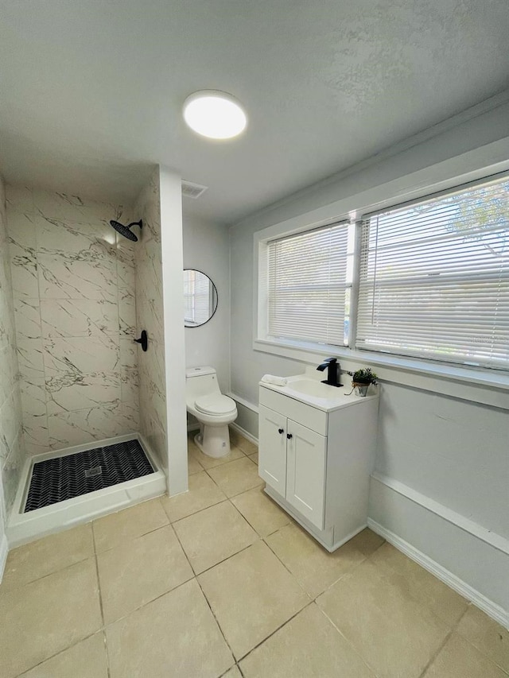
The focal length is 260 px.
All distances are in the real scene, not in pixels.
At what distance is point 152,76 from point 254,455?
2641 mm

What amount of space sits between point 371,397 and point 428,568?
3.05ft

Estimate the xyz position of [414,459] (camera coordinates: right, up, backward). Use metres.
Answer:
(0.91, -0.69, -1.50)

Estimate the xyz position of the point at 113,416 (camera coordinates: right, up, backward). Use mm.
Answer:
(-1394, -762, -2598)

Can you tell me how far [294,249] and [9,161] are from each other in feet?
6.75

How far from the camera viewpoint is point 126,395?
264 cm

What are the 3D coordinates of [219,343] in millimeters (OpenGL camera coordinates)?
(-401, -55, -3051)

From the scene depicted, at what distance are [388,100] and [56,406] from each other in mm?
3107

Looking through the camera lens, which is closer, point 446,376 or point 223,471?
point 446,376

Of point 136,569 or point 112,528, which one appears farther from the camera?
point 112,528

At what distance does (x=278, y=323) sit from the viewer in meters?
2.54

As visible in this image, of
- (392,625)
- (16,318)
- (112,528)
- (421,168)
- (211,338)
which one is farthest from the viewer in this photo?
(211,338)

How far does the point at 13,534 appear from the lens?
1.52 meters

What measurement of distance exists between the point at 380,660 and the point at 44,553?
69.0 inches

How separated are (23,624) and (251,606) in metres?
1.01

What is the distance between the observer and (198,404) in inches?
97.8

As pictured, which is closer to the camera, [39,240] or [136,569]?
[136,569]

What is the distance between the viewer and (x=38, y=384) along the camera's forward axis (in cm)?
225

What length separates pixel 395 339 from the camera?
164 cm

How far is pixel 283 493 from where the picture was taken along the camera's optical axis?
5.75ft

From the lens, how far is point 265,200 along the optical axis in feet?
7.46

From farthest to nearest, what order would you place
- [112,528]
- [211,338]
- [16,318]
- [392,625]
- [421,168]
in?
[211,338] → [16,318] → [112,528] → [421,168] → [392,625]

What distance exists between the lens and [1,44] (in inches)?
36.6
